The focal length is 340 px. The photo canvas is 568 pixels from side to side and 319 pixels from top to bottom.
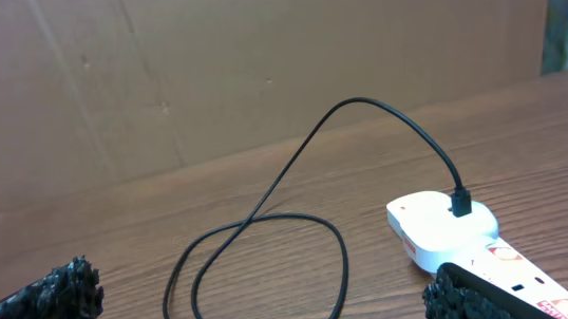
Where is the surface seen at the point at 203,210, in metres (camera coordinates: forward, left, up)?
(0.492, 0.117, -0.074)

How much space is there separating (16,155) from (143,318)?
48.4 cm

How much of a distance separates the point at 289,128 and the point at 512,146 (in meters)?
0.338

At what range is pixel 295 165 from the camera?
546 mm

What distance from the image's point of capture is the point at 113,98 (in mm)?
583

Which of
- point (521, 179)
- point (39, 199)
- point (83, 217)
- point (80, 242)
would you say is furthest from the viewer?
point (39, 199)

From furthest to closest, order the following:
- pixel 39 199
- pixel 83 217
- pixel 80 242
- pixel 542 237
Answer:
pixel 39 199 → pixel 83 217 → pixel 80 242 → pixel 542 237

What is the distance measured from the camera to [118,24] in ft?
1.750

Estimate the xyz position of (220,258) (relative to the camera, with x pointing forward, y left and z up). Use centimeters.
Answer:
(39.3, 7.4, -11.3)

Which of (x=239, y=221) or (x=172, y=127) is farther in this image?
(x=172, y=127)

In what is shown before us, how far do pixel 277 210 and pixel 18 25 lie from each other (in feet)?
1.664

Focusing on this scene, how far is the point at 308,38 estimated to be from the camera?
0.564 metres

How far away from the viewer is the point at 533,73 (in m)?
0.615

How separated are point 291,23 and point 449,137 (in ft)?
0.981

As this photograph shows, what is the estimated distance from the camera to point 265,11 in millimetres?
541

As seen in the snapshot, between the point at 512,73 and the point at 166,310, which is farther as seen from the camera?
the point at 512,73

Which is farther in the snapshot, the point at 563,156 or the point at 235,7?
the point at 235,7

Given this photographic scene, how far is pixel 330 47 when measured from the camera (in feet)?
1.878

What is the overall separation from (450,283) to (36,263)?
0.564 metres

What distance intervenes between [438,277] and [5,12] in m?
0.690

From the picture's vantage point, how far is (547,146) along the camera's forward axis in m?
0.432

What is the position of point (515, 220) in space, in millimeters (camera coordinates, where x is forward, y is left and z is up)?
(340, -224, -59)

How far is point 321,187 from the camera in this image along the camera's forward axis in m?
0.473
